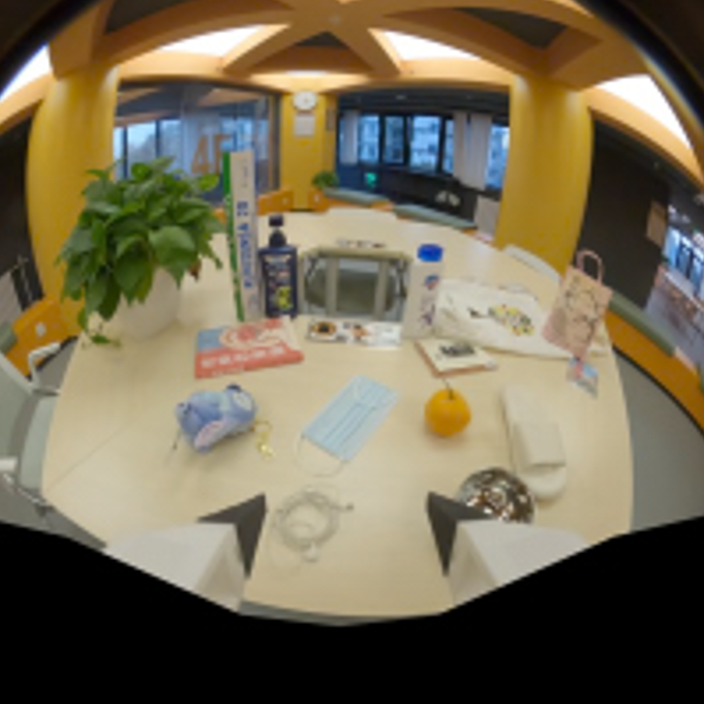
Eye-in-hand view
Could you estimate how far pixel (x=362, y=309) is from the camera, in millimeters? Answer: 1247
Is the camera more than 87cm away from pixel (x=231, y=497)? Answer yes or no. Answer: No.
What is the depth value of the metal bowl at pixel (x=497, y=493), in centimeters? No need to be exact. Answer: 30
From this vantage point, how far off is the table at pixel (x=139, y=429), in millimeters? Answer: 408
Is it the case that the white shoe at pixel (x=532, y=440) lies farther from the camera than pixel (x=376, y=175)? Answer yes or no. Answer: No.
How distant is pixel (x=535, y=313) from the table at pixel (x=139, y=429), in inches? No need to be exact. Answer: 40
